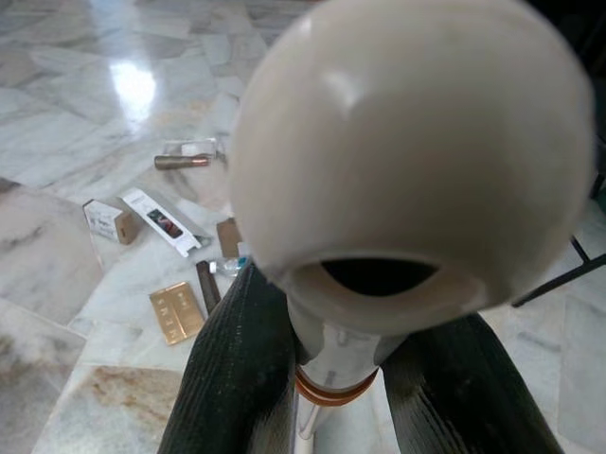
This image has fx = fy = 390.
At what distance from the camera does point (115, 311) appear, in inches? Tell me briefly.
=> Point (115, 311) appears at a camera distance of 32.7 inches.
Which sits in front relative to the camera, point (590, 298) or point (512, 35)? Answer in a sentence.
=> Measured from the camera, the closer of point (590, 298) and point (512, 35) is point (512, 35).
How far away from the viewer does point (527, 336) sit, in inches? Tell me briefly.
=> The camera's distance to point (527, 336) comes out to 33.5 inches.
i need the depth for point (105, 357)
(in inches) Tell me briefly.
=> The photo places point (105, 357) at a depth of 30.2 inches.
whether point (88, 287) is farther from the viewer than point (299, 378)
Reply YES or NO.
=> YES
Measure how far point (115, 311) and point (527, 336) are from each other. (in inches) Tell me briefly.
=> The 3D distance between point (115, 311) and point (527, 336) comes to 35.9 inches.
